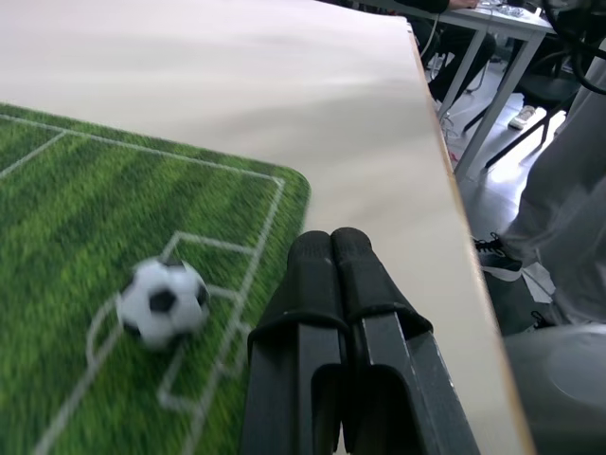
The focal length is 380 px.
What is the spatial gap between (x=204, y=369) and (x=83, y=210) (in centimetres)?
8.2

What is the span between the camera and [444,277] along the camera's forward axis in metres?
0.14

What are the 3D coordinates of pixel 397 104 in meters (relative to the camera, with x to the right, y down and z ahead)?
(0.068, -0.089, 0.268)

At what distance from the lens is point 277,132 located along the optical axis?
210 millimetres

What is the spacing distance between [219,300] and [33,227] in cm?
7.3

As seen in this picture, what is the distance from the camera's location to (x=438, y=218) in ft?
0.56

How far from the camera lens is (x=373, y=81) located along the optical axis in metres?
0.30

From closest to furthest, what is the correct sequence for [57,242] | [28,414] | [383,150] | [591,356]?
[28,414]
[57,242]
[383,150]
[591,356]

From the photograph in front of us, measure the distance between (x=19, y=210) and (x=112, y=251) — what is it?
42 mm

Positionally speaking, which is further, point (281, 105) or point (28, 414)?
point (281, 105)

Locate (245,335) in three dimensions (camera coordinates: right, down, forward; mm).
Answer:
(-17, 31, 108)

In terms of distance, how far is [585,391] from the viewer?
27.1 centimetres

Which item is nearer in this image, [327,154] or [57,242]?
[57,242]

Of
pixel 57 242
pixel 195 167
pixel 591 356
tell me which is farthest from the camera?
pixel 591 356

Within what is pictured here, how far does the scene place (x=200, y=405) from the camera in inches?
3.62

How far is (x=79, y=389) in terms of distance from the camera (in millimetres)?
91

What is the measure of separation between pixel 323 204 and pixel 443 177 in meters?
0.08

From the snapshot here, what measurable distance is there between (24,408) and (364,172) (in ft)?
0.52

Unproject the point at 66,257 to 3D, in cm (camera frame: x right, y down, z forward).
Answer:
(-7.7, 0.9, 12.1)

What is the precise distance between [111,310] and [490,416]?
0.365ft

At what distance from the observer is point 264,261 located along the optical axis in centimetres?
13.2

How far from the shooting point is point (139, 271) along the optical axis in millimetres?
109

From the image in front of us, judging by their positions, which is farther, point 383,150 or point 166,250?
point 383,150
